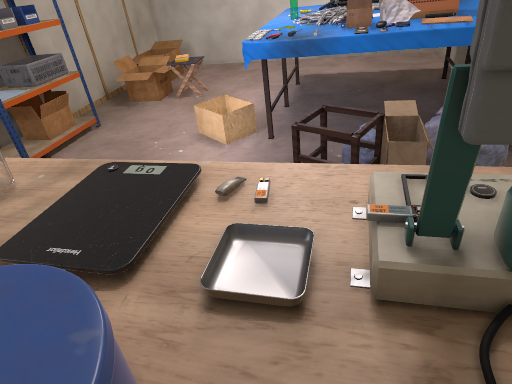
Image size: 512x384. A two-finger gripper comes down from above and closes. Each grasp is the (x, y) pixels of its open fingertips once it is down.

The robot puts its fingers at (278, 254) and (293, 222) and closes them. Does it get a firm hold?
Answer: Yes

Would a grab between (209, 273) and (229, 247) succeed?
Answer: No

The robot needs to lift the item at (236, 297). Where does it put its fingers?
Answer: [[205, 260], [233, 263]]

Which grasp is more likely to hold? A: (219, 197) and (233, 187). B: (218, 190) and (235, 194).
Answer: B

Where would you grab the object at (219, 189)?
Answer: [[213, 185], [250, 193]]

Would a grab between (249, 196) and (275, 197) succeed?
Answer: Yes

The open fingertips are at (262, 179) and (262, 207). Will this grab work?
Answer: Yes

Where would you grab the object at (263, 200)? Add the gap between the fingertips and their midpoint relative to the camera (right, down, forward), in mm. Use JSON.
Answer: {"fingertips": [[248, 192], [278, 192]], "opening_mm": 39, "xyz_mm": [10, 1, 461]}

